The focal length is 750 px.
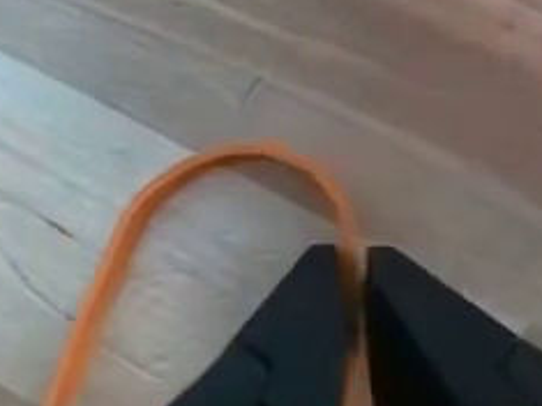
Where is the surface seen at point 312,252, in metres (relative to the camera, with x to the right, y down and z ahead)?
(0.006, 0.007, 0.103)

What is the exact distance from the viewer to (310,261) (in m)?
0.10

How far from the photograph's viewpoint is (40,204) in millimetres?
112

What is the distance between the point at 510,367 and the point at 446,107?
0.05 m

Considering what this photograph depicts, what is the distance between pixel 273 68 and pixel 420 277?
3.9 centimetres

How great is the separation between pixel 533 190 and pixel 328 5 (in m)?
0.04

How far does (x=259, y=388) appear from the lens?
0.07m

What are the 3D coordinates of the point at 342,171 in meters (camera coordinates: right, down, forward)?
(0.011, -0.005, 0.109)

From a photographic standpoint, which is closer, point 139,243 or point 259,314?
point 259,314

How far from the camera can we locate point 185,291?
110mm

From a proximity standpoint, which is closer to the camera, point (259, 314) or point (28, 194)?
point (259, 314)

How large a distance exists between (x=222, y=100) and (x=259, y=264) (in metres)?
0.03

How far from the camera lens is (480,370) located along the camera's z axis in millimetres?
69

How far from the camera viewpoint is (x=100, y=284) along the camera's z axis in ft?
0.36

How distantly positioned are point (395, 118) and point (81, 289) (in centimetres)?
5.2

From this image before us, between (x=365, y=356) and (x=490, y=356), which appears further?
(x=365, y=356)

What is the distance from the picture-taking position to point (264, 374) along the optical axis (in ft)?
0.23

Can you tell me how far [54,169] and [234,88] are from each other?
0.03 meters

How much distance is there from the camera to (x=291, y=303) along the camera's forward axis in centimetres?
8.5

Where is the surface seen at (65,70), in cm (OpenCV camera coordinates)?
(-3.1, -2.0, 11.3)

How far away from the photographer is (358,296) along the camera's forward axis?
9.9cm
